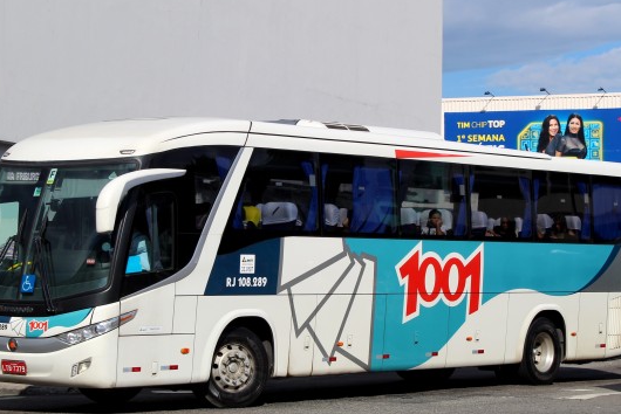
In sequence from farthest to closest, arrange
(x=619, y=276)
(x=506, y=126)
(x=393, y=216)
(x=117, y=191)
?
(x=506, y=126) → (x=619, y=276) → (x=393, y=216) → (x=117, y=191)

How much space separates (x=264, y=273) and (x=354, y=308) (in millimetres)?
1880

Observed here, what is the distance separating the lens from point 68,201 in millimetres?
14578

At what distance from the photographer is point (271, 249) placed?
52.4 feet

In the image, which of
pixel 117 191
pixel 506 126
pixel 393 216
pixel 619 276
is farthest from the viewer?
pixel 506 126

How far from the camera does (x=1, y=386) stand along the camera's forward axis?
19.0m

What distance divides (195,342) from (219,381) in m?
0.69

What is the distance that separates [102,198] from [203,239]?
190 centimetres

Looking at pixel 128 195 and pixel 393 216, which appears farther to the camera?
pixel 393 216

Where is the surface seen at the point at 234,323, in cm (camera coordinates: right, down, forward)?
(-90, 139, 1566)

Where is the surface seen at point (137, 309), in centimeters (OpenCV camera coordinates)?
(-189, 112, 1437)

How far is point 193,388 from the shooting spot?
15.4 meters

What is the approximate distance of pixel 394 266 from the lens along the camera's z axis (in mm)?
17871

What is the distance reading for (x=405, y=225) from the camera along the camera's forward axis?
18063 mm

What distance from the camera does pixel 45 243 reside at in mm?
14385

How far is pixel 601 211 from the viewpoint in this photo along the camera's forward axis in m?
21.9

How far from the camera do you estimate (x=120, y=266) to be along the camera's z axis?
1421 cm

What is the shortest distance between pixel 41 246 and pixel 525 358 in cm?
891

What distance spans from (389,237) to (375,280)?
633mm

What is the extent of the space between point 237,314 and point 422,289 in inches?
149

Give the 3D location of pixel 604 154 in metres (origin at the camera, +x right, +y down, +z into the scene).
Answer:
(13.62, -2.42, 61.38)

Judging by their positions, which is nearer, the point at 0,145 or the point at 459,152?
the point at 459,152

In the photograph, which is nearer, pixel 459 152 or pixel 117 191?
pixel 117 191
